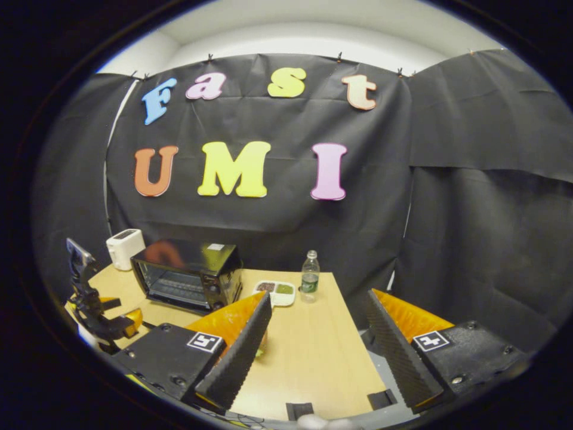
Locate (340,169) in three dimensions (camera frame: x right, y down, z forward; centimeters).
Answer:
(25.4, -24.7, 87.2)

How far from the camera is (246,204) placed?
0.922 m

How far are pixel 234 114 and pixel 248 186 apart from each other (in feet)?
1.446

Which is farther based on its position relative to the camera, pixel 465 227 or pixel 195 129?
pixel 195 129

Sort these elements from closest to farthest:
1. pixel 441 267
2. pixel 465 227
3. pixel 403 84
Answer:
1. pixel 465 227
2. pixel 441 267
3. pixel 403 84

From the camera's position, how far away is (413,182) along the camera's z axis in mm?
840

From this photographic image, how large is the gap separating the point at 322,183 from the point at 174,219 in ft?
2.672

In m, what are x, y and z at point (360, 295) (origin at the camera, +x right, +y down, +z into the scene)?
(0.439, 0.563, 1.013)

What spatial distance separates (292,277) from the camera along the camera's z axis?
0.796m

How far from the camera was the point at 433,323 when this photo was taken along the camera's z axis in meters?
0.070

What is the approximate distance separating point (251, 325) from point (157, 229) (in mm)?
1121

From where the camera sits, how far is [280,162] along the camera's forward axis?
0.885 m

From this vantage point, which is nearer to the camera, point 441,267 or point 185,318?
point 185,318

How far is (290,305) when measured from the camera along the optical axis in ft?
1.977

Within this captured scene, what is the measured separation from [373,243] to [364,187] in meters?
0.343

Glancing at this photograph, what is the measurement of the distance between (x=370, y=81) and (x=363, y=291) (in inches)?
56.63

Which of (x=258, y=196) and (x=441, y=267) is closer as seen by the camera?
(x=441, y=267)

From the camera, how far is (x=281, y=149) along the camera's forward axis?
87.7 cm

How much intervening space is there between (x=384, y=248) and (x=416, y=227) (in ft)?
0.749

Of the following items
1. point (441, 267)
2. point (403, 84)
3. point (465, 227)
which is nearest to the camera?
point (465, 227)

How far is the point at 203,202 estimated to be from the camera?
0.917 metres

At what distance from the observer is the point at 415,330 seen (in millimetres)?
69

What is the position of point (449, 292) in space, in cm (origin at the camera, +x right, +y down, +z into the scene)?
(63.9, 35.7, 50.0)
